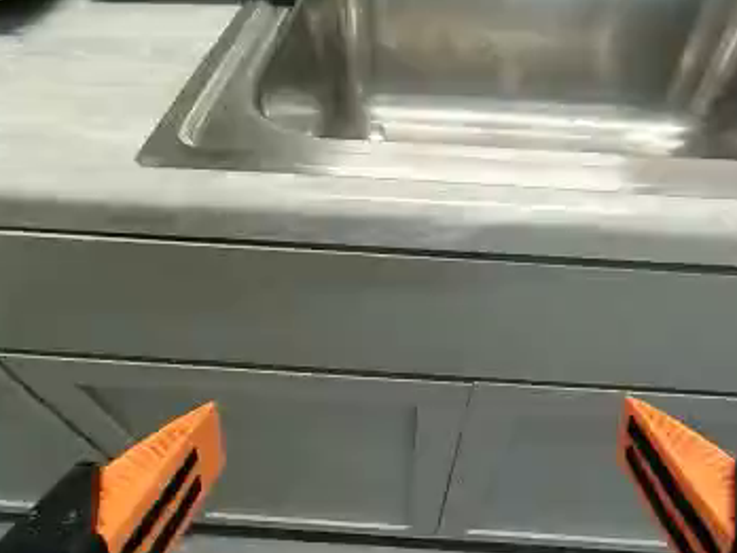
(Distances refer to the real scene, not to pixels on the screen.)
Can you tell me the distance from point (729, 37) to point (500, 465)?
59.8 cm

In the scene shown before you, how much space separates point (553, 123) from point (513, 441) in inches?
17.40

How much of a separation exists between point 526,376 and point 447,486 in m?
0.320

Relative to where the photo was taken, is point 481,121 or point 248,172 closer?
point 248,172

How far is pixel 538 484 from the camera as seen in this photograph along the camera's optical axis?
0.640m

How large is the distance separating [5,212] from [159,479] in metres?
0.287

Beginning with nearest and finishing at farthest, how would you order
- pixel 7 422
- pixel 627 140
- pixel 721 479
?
pixel 721 479
pixel 7 422
pixel 627 140

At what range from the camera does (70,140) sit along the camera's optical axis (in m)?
0.366

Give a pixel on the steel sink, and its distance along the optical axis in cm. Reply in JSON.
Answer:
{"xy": [608, 60], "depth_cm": 66.2}

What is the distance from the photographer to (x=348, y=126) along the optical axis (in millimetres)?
694

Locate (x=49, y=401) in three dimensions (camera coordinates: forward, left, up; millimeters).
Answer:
(560, 334, -133)

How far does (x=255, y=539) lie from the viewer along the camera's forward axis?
94.4 cm

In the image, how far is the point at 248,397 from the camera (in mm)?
508

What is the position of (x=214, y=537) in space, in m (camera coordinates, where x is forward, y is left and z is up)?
(0.950, 0.284, -0.488)

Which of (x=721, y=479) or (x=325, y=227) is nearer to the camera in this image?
(x=721, y=479)

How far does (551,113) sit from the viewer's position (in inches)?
27.82

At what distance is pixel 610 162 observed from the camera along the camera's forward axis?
325 millimetres

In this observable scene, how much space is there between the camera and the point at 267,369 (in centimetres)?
46.2
